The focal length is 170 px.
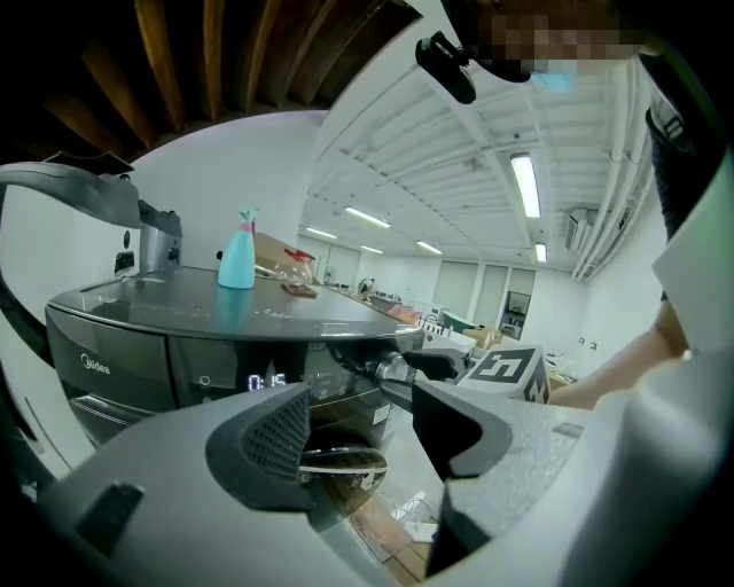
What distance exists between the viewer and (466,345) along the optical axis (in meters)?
2.534

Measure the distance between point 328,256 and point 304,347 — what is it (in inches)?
247.24

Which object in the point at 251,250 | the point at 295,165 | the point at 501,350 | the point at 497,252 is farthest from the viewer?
the point at 497,252

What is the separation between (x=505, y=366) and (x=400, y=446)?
5.116 ft

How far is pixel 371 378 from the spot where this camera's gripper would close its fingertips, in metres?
0.161

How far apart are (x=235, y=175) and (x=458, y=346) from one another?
3.541 meters

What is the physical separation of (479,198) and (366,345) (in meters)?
3.403

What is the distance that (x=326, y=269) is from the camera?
244.27 inches

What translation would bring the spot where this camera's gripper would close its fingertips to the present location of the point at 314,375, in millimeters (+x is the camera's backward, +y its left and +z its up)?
(-80, 68, -46)

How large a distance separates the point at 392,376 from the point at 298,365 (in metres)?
0.156

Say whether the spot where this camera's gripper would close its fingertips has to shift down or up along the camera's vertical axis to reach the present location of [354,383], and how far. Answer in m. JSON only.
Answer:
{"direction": "down", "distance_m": 0.078}

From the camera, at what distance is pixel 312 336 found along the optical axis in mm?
189

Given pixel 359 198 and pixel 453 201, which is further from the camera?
pixel 359 198

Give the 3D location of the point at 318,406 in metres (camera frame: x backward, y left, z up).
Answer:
(-0.196, 0.061, -0.148)

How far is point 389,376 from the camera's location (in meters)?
0.256

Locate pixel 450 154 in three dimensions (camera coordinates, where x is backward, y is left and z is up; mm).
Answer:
(-1700, -1085, 1779)

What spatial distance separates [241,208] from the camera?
3.957ft

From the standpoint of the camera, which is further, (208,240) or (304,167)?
(304,167)

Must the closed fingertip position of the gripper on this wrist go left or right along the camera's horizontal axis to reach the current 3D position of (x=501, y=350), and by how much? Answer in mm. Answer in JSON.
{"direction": "right", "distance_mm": 138}

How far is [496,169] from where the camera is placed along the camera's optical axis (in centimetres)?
141.3

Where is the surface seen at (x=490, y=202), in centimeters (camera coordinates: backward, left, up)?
(-238.1, -216.9, 158.0)

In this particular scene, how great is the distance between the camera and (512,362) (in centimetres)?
11.9

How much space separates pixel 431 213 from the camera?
11.664ft

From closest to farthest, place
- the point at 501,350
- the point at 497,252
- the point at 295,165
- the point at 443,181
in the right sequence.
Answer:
the point at 501,350 → the point at 295,165 → the point at 443,181 → the point at 497,252

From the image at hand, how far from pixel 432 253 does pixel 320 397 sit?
6137mm

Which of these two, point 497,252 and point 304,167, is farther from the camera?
point 497,252

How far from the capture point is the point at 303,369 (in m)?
0.181
